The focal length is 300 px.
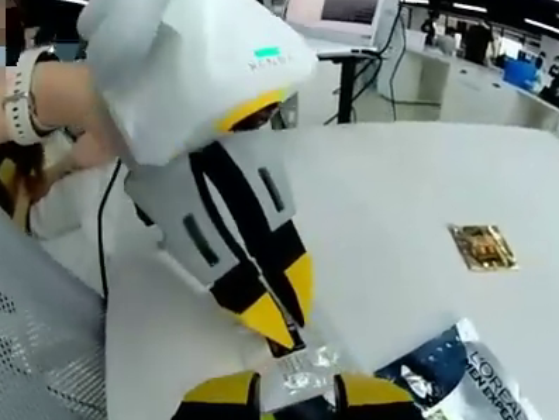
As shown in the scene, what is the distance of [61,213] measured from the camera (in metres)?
0.547

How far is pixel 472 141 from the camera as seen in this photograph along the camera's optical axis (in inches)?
18.95

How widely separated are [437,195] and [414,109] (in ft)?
10.631

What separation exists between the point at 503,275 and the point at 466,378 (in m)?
0.123

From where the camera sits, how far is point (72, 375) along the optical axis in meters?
0.143

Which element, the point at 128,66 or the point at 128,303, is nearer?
the point at 128,66

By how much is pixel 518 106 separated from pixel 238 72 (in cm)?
265.5

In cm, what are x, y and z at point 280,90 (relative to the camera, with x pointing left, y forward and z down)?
(0.0, 9.3, -3.9)

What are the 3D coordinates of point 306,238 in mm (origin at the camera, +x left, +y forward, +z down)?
(-23, 258, 25)

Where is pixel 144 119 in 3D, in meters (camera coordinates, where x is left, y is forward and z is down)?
(0.044, 0.088, -0.031)

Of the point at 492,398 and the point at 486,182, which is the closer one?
the point at 492,398

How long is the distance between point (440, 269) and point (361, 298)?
8.0cm

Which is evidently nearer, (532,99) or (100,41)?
(100,41)

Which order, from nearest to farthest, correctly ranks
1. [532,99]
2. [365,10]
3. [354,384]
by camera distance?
[354,384] → [365,10] → [532,99]

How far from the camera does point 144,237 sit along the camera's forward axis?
26.5cm

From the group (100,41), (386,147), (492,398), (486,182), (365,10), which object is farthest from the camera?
(365,10)

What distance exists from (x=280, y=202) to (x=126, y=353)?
145mm

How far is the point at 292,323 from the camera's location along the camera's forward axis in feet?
0.596

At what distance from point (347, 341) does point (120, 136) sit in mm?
171

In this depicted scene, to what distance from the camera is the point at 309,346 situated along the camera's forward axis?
6.82 inches

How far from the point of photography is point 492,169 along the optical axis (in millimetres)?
385

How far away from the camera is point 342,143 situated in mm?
429

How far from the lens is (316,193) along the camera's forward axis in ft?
1.039
